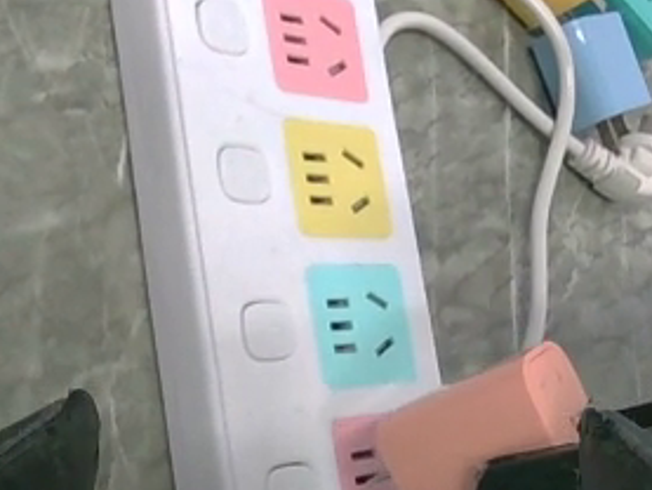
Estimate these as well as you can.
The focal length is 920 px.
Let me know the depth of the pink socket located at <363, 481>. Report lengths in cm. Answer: 24 cm
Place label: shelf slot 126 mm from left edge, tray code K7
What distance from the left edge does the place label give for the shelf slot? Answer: The label gives 126 mm from the left edge.
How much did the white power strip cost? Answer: I can't tell what the power strip cost from a photo.
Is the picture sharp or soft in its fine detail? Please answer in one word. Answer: Soft
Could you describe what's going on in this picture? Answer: A white power strip with colourful outlets and a row of buttons lies on a grey, marbled surface. An orange block is at one of the outlets near dark gripper fingers at the bottom of the view. A white cable and some other colourful blocks are at the upper right.
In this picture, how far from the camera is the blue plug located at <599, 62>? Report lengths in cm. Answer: 37 cm
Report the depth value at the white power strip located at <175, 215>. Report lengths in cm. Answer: 24 cm
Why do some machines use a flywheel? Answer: A flywheel stores rotational energy and helps keep a machine's speed steady.
